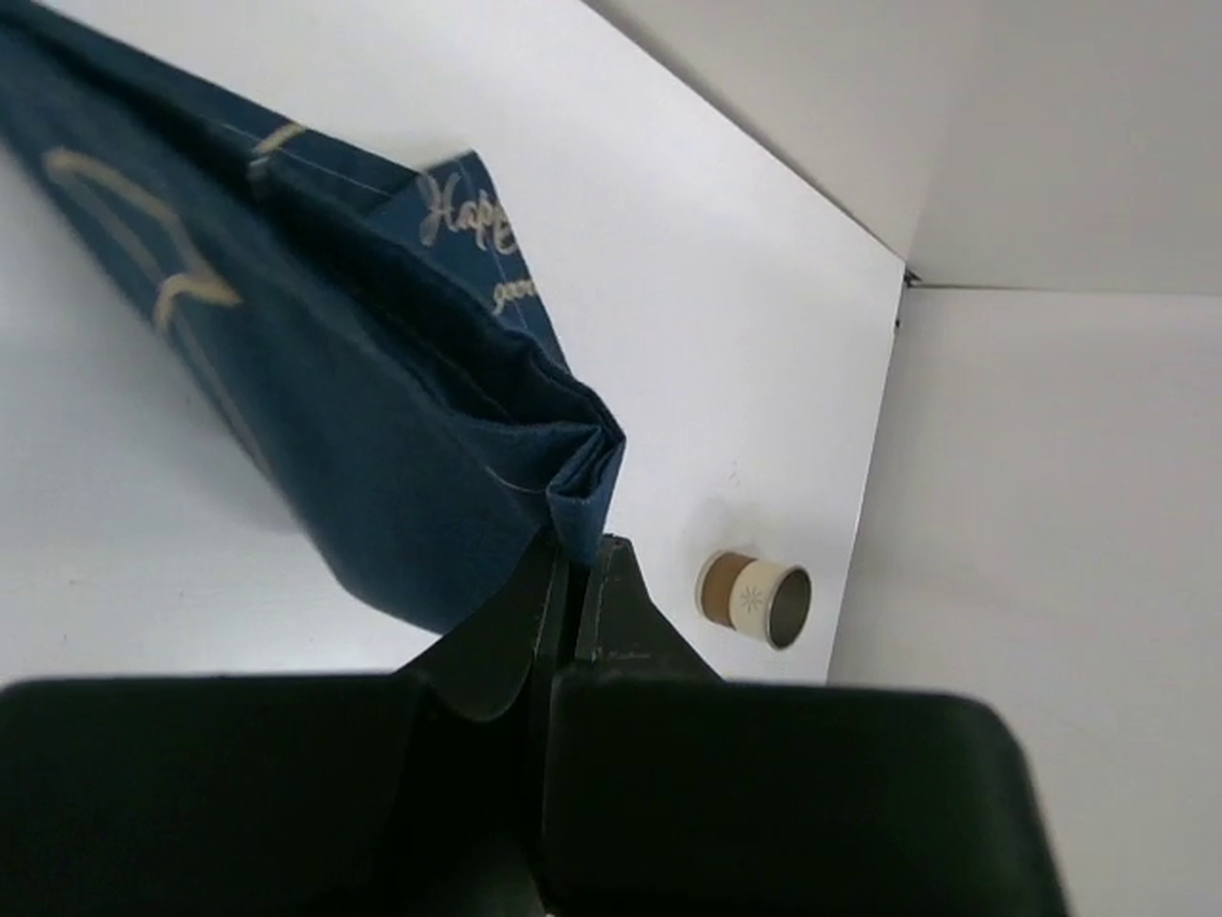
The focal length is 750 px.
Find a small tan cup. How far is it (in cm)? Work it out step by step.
Location: (753, 597)
Edge pixels: (701, 571), (807, 616)
Size in pixels = √((807 − 701)² + (616 − 571)²) = 115 px
True size ≈ 10.4 cm
Depth = focal length × true size ÷ size in pixels = 750 × 10.4 ÷ 115 = 67.8 cm
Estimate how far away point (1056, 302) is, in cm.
87.7
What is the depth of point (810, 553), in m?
0.853
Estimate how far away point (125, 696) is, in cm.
3.4
